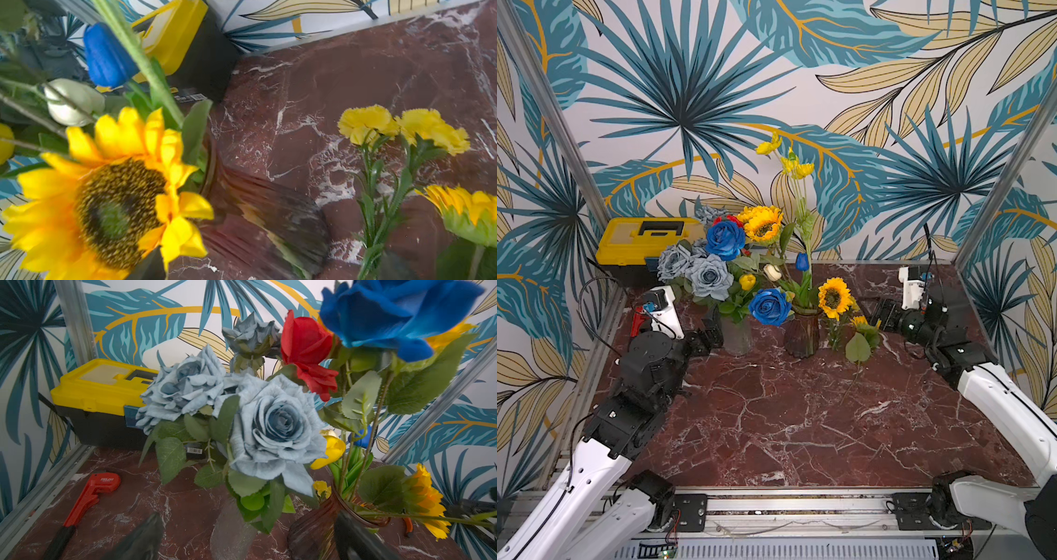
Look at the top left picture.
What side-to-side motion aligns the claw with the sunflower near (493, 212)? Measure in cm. right by 17.5
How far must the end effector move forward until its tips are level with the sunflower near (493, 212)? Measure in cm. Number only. 9.6
